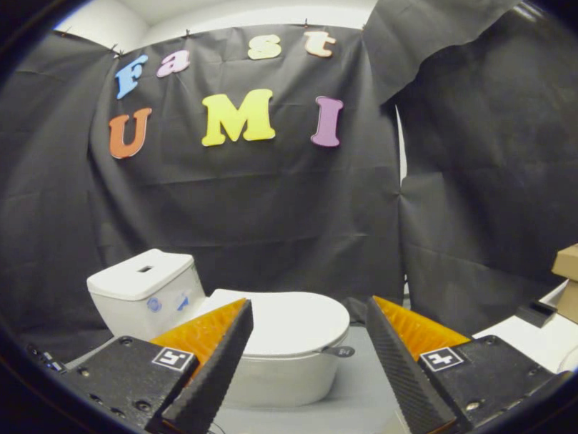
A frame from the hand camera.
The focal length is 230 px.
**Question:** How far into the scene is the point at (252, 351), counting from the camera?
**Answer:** around 416 mm

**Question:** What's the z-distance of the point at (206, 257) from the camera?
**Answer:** around 1270 mm

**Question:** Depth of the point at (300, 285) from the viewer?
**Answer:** around 1328 mm

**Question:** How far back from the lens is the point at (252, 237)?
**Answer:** around 1263 mm

